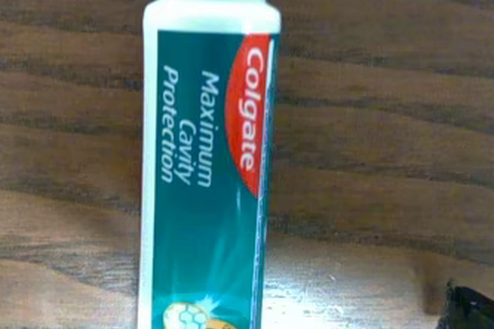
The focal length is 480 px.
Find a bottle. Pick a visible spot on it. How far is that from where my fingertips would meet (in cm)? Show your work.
Where the fingertips would meet: pixel (192, 316), depth ≈ 9.5 cm
Bottle: pixel (212, 21), depth ≈ 6.8 cm
Forward = object depth − fingertip depth = 6.8 − 9.5 = -2.7 cm
Right of the fingertips ≈ 0.3 cm
Down from the fingertips ≈ -5.1 cm
Total distance = √(forward² + right² + down²) = √((-2.7)² + 0.3² + (-5.1)²) = 5.8 cm
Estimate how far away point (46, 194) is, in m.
0.097
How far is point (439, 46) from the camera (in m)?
0.089
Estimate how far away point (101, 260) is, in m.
0.099
